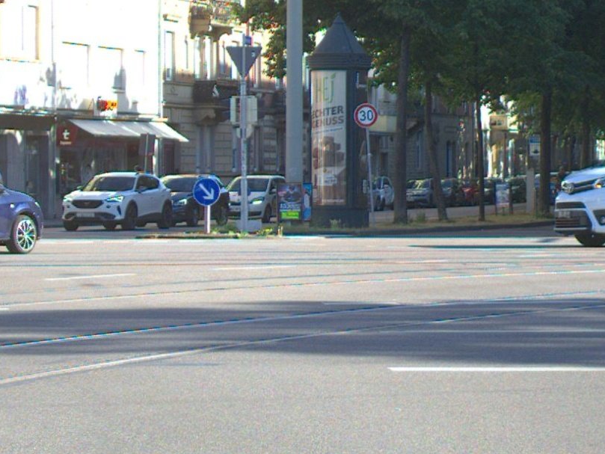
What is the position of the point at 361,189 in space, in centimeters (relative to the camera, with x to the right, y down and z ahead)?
(151, -95, 6506)

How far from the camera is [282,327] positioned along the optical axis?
20.6m

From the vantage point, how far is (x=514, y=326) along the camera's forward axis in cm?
2093

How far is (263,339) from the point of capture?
1953 centimetres

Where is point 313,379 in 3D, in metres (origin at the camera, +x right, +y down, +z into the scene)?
(0.07, 0.97, 16.37)

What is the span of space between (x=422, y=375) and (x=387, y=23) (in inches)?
2132

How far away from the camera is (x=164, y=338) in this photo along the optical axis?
19561 millimetres

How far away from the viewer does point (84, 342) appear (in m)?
19.0

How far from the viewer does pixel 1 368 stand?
16754mm

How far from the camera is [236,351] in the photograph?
18393 mm

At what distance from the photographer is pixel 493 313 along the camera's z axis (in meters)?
22.5

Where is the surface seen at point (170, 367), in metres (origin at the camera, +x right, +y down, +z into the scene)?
(-0.88, 0.92, 16.97)

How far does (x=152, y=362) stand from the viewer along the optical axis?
17.4 metres
